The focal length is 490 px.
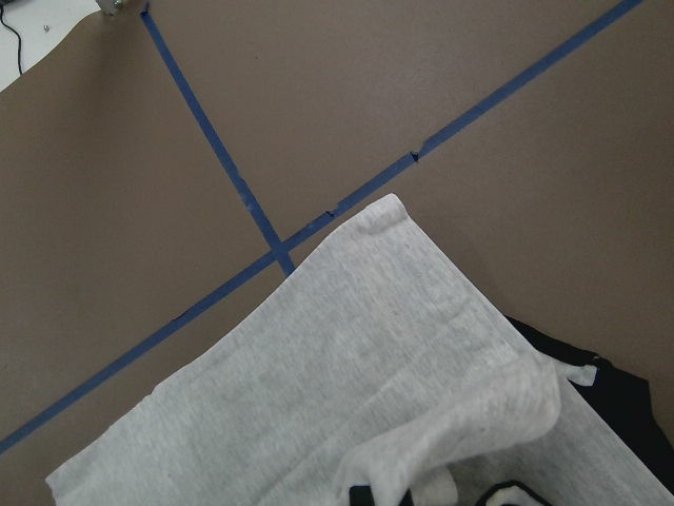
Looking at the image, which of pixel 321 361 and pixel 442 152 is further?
pixel 442 152

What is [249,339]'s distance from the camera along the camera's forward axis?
353 millimetres

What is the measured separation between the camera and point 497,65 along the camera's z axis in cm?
37.1

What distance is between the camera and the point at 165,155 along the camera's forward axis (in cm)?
45.3

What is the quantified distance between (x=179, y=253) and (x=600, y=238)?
316 millimetres

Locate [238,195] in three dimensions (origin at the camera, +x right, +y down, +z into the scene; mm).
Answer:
(-84, -47, 410)

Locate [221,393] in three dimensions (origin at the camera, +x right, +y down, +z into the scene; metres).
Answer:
(-0.083, 0.101, 0.347)

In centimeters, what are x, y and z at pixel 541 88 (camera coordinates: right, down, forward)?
(14.8, -11.9, 35.3)

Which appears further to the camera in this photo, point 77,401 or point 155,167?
point 155,167

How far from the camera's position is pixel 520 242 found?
1.051 ft

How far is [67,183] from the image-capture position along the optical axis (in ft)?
1.58

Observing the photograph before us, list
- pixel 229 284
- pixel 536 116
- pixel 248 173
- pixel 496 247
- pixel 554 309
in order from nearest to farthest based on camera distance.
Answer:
1. pixel 554 309
2. pixel 496 247
3. pixel 536 116
4. pixel 229 284
5. pixel 248 173

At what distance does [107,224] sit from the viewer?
1.467 feet

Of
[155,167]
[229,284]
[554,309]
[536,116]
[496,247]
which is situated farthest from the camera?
[155,167]

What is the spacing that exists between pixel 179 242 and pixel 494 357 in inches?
10.52

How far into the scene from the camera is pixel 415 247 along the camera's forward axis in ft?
1.10

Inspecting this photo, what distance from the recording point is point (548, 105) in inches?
13.66

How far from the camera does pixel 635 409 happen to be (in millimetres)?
267

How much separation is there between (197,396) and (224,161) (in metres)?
0.20

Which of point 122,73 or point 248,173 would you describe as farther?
point 122,73

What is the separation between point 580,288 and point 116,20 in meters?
0.55

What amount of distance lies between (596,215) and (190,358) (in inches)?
11.94

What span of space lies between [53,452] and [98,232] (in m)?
0.19
